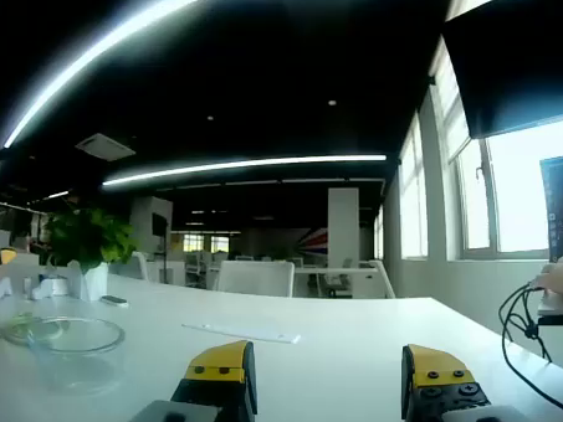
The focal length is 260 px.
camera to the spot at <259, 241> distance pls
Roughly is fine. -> approximately 18 feet
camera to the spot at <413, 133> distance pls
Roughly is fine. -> approximately 10 feet
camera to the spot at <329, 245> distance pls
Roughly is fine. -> approximately 17 feet
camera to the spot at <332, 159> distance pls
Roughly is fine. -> approximately 14 feet
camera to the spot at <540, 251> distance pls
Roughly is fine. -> approximately 2 feet
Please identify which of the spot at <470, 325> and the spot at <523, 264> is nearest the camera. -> the spot at <470, 325>
